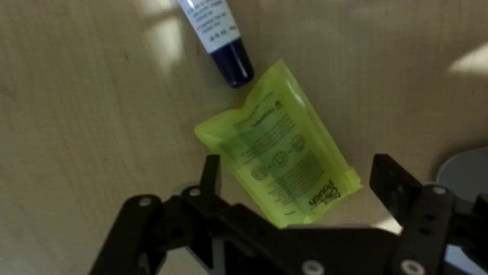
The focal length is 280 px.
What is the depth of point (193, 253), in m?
0.113
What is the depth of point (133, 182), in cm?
16.9
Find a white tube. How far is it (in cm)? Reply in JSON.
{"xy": [219, 34], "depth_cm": 13.4}
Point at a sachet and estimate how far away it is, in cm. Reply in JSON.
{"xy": [280, 152], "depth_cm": 16.0}
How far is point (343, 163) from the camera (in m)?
0.168
